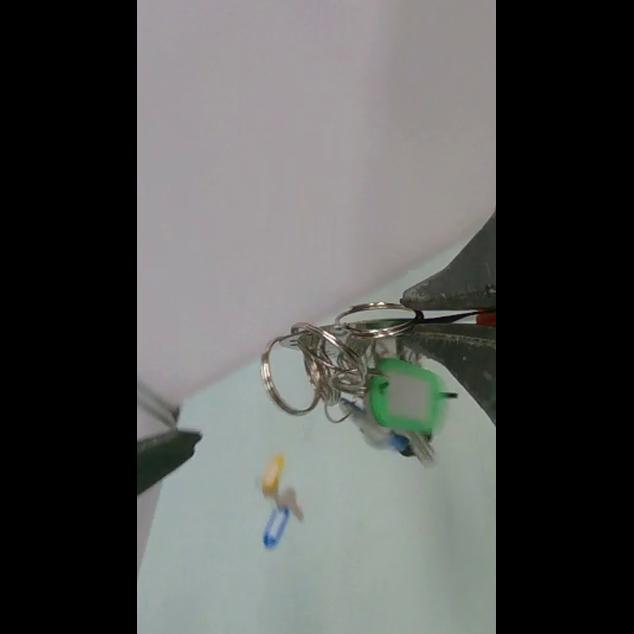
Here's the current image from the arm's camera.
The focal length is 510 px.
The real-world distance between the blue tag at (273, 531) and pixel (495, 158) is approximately 54 centimeters.
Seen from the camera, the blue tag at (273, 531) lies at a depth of 60 centimeters.
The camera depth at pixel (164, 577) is 67 centimeters.
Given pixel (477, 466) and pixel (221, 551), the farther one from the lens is pixel (221, 551).
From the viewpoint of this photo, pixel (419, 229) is 73 centimeters away.
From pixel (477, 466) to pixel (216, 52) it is 54 centimeters.
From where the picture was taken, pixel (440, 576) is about 44 centimeters away.
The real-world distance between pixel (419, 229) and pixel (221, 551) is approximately 50 centimeters.
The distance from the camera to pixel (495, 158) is 66 centimeters.
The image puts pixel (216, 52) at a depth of 59 centimeters.
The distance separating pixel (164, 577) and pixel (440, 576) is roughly 39 centimeters.
